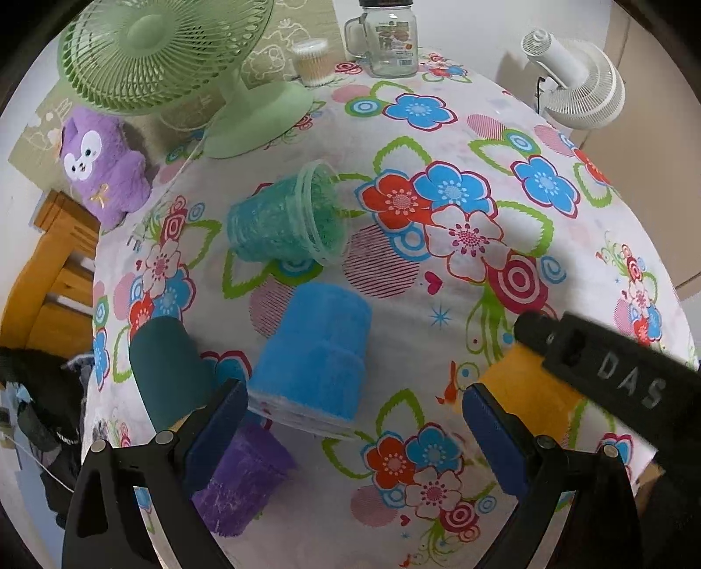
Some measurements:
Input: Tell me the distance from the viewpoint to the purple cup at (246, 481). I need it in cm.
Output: 12.6 centimeters
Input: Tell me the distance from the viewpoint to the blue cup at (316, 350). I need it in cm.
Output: 13.7 centimeters
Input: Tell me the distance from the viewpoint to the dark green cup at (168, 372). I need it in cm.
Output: 15.8 centimeters
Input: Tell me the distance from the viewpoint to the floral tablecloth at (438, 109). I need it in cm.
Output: 25.7 centimeters
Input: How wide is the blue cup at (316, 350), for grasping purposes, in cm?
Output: 5.9 centimeters
